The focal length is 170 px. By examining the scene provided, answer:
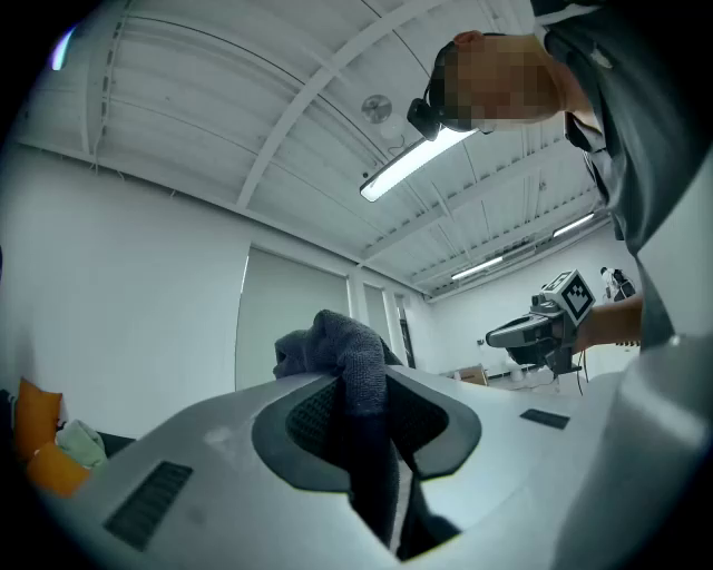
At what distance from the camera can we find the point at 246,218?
1618 mm

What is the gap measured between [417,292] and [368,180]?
3.56 meters

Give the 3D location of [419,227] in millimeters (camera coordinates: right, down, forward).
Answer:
(817, -758, 2114)

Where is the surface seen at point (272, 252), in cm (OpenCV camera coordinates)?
(-102.4, -38.4, 186.4)

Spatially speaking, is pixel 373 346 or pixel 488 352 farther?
pixel 488 352

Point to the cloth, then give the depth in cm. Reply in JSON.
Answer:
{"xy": [351, 357], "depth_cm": 8.9}

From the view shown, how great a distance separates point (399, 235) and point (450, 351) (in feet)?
11.57

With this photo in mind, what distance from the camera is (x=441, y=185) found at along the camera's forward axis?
5.518 ft

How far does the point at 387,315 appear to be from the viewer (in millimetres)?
3186

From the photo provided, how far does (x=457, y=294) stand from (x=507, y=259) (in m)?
1.54

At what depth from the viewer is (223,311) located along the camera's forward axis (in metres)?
1.18

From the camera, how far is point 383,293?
10.953ft

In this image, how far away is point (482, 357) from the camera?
3.44 metres

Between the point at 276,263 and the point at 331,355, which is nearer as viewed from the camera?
the point at 331,355

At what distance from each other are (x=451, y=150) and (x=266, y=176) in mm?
1839

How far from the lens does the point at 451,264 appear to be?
128.49 inches

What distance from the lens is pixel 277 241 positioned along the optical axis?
1854 millimetres
